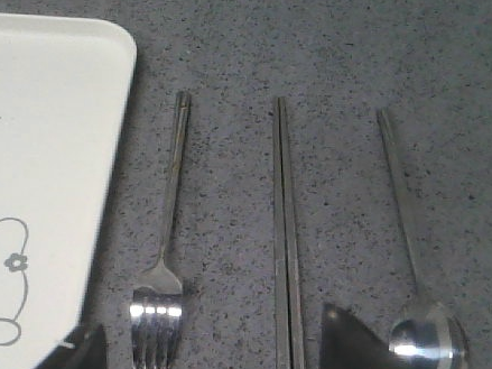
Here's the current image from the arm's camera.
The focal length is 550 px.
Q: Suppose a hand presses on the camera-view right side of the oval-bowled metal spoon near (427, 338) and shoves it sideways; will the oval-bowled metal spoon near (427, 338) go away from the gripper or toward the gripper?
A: Toward the gripper.
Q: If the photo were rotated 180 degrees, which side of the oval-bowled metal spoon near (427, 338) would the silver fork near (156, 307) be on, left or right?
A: Right.
